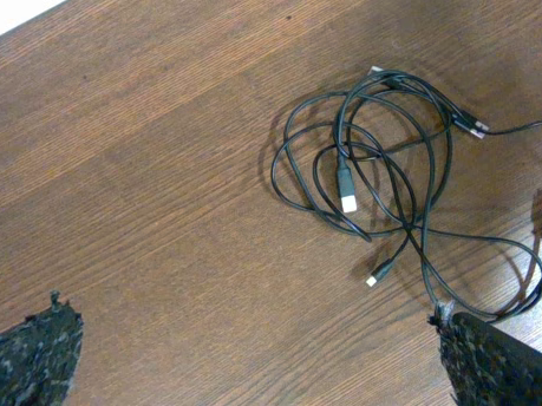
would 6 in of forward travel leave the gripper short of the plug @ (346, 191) Yes.
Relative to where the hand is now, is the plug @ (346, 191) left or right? Right.
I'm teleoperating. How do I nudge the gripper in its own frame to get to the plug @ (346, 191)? 2.7 in right / 3.0 in down / 9.3 in forward.
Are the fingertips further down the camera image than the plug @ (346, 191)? Yes.
